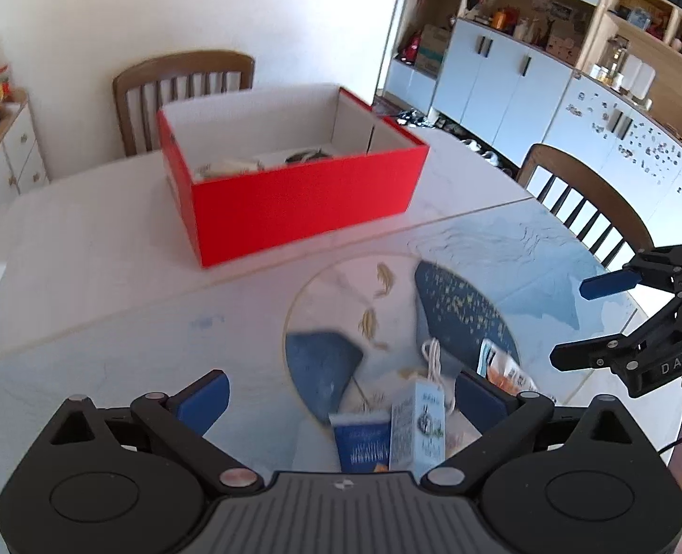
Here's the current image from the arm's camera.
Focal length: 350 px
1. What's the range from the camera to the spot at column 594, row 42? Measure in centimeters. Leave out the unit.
130.7
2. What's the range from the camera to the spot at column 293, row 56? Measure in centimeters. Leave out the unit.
106.0
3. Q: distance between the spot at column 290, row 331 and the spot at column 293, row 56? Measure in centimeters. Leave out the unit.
111.2
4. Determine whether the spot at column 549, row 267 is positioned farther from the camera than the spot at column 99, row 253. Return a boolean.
True
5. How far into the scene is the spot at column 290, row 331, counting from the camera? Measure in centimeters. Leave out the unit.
32.2
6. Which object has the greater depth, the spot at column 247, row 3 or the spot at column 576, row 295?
spot at column 247, row 3
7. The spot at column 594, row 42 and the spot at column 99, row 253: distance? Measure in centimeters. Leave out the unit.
241.4
